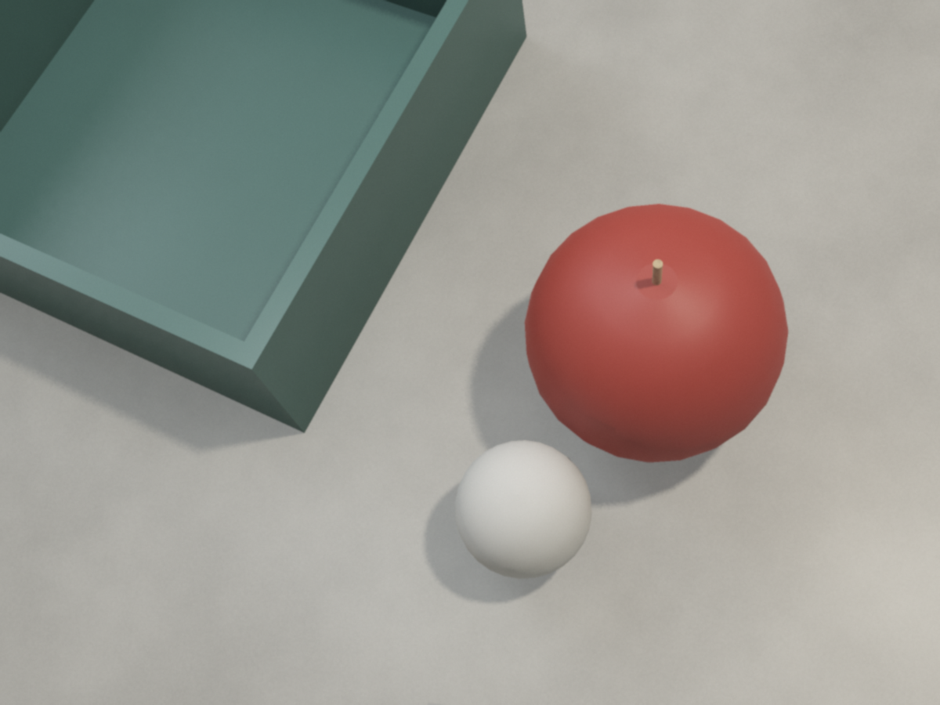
ok so the point at column 475, row 131 and the ball @ column 523, row 509, which one is further away from the camera in this shot
The point at column 475, row 131
What distance separates the point at column 356, row 692 from the camera?
33.6 cm
dist the point at column 95, row 196 to the ball @ column 523, row 509?
20.7 cm
How far from the camera would you say the point at column 421, row 258 is?
38.9 cm
am i right that the point at column 95, row 196 is further from camera than the point at column 597, row 238
Yes
I'd like the distance from the camera to the point at column 363, row 319.
37.9 cm
Camera-to-point at column 493, row 88 range?
40.7 cm
